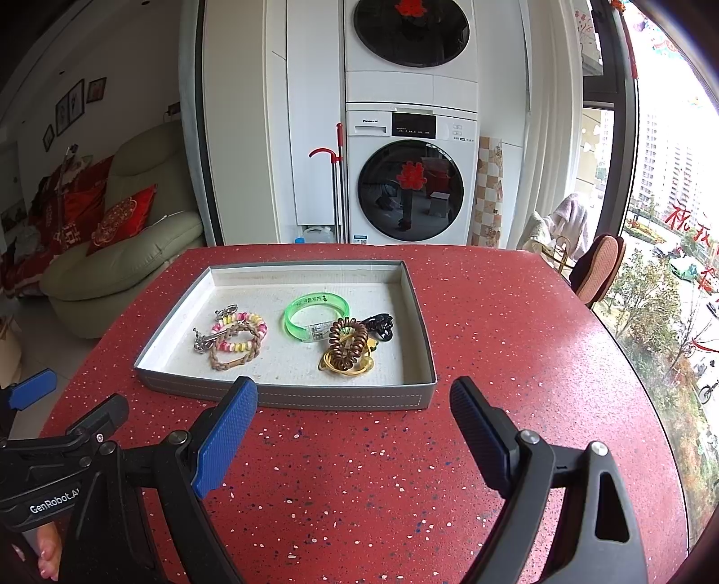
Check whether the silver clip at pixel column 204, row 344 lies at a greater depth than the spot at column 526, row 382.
Yes
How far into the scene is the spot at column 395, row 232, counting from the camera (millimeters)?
~1294 millimeters
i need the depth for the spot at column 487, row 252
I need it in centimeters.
~47.7 centimeters
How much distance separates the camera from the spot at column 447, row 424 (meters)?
~0.209 meters
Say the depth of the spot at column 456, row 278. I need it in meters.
~0.400 meters
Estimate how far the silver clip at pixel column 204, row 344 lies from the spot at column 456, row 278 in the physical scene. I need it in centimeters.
~35.8 centimeters
